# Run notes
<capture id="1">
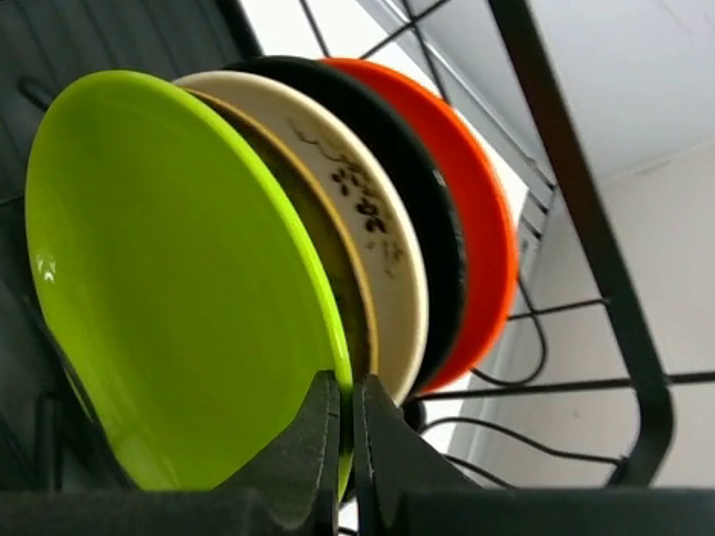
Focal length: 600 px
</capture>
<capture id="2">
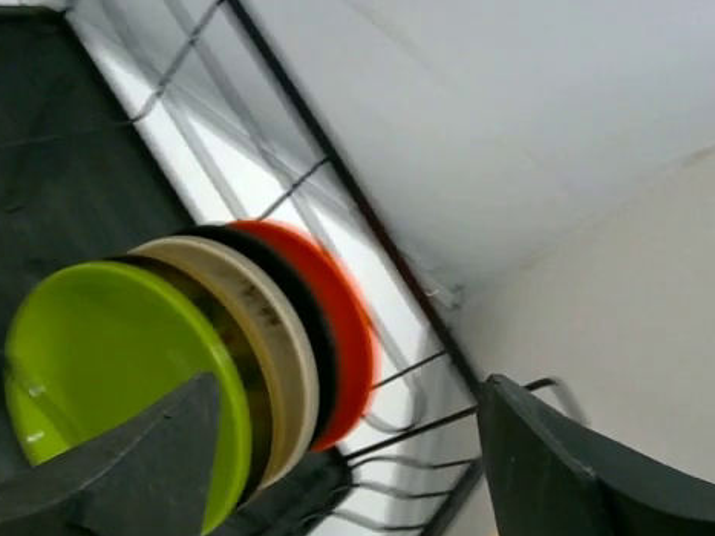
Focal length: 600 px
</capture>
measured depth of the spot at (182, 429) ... 0.114 m
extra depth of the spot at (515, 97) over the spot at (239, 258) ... 0.240 m
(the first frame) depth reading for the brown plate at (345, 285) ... 0.177 m
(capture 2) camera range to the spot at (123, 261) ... 0.303 m
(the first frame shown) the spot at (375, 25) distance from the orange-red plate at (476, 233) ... 0.276 m
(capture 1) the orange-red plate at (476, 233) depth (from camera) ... 0.224 m
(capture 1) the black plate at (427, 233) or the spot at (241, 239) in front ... the spot at (241, 239)
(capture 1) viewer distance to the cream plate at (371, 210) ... 0.199 m
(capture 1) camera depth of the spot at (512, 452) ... 0.472 m
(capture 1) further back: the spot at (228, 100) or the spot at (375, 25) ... the spot at (375, 25)
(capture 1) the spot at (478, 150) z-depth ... 0.220 m
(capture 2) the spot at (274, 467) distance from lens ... 0.306 m
